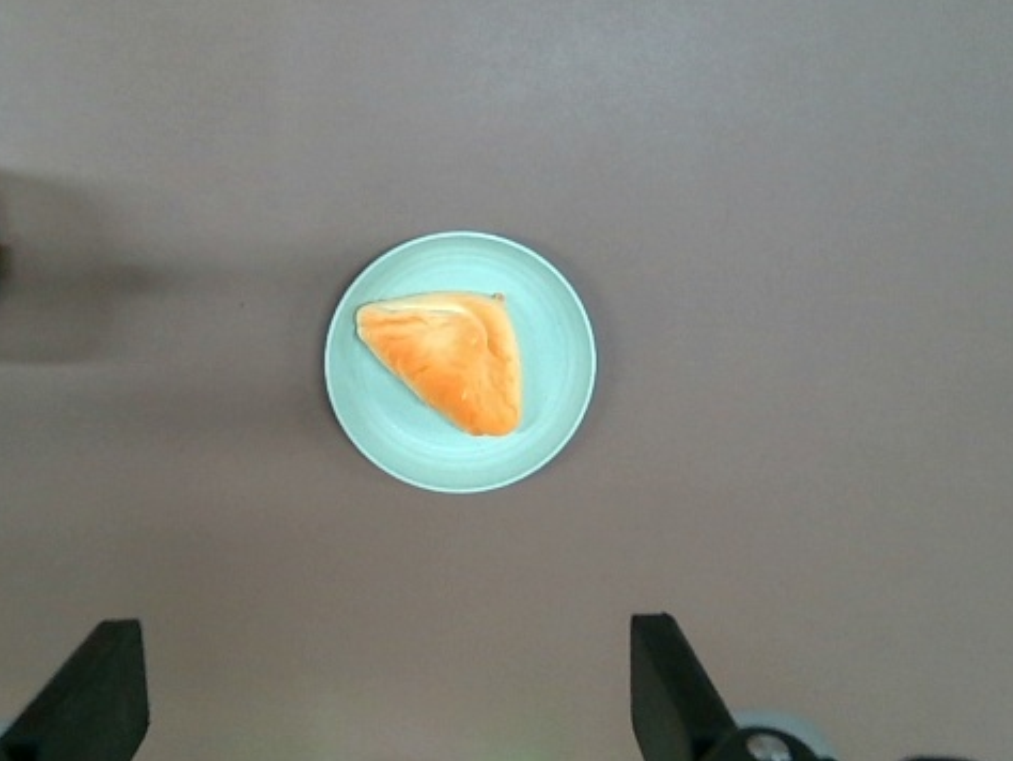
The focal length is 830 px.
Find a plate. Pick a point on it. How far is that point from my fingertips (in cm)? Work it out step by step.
Where the fingertips would meet: at (395, 610), depth ≈ 15.5 cm
Plate: at (387, 422), depth ≈ 62.8 cm
Forward = object depth - fingertip depth = 62.8 - 15.5 = 47.3 cm
Right of the fingertips ≈ -3.6 cm
Down from the fingertips ≈ 1.9 cm
Distance = sqrt(forward^2 + right^2 + down^2) = sqrt(47.3^2 + (-3.6)^2 + 1.9^2) = 47.5 cm
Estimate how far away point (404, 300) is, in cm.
60.1
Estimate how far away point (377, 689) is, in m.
0.687
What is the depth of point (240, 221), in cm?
60.4
